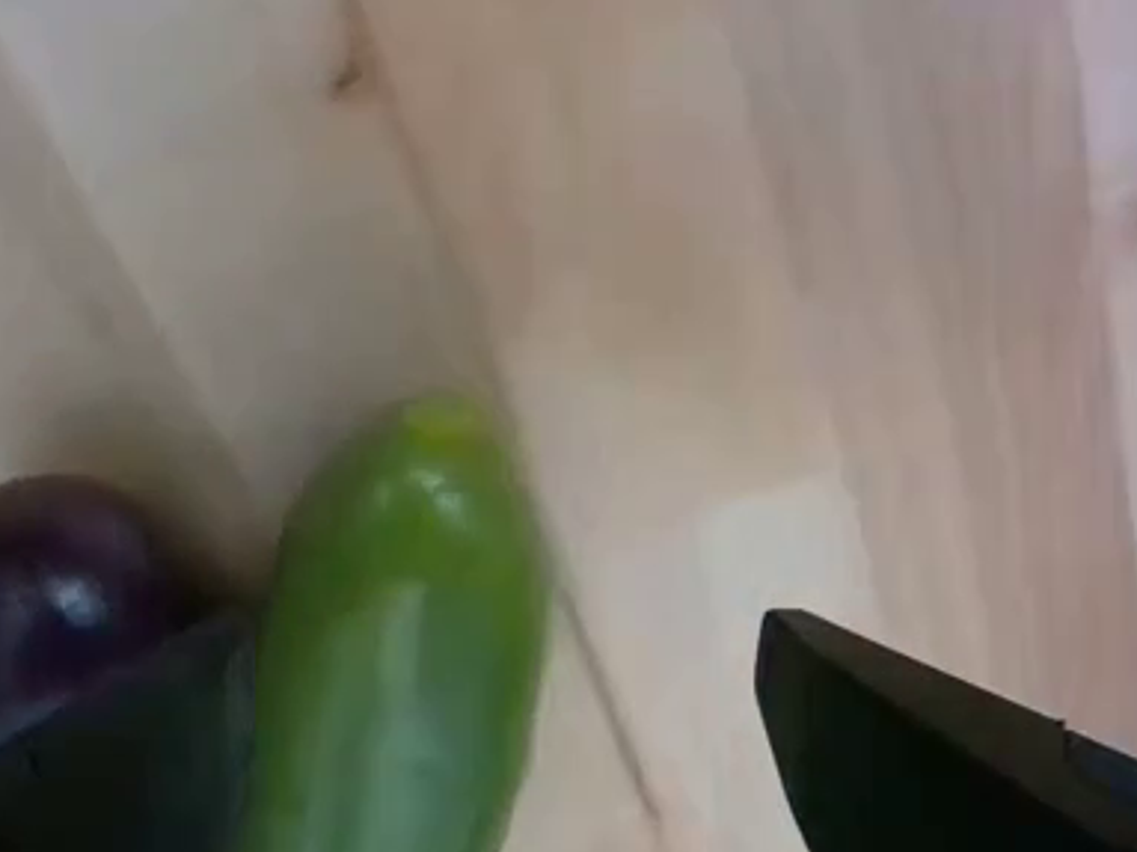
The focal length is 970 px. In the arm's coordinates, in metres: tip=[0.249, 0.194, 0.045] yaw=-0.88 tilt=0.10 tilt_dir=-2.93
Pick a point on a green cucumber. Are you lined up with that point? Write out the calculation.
Green cucumber: pixel (384, 746)
Going straight down, the gripper lands at: (524, 563)
Error right in the image: about -0.018 m
Error up in the image: about -0.022 m
Image right, in the arm's axes = (cos(yaw), sin(yaw)) = (cos(-0.88), sin(-0.88)) = (0.637, -0.771)
Image up, in the arm's axes = (-sin(yaw), cos(yaw)) = (0.771, 0.637)
Move = error right * image right + error up * image up = -0.018 * (0.637, -0.771) + (-0.022) * (0.771, 0.637) = (-0.028, 0.000) m
Goal = tip + move = (0.249, 0.194) + (-0.028, 0.000) = (0.221, 0.194) m
Length of the move = sqrt((-0.028)^2 + 0.000^2) = 0.028 m
Lined up (within 0.02 m)? 0.028 >= 0.02, so no
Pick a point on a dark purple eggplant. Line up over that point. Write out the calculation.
Dark purple eggplant: pixel (31, 613)
Going straight down, the gripper lands at: (524, 563)
Error right in the image: about -0.066 m
Error up in the image: about -0.006 m
Image right, in the arm's axes = (cos(yaw), sin(yaw)) = (cos(-0.88), sin(-0.88)) = (0.637, -0.771)
Image up, in the arm's axes = (-sin(yaw), cos(yaw)) = (0.771, 0.637)
Move = error right * image right + error up * image up = -0.066 * (0.637, -0.771) + (-0.006) * (0.771, 0.637) = (-0.047, 0.047) m
Goal = tip + move = (0.249, 0.194) + (-0.047, 0.047) = (0.202, 0.241) m
Length of the move = sqrt((-0.047)^2 + 0.047^2) = 0.066 m
Lined up to begin with (within 0.02 m)? 0.066 >= 0.02, so no
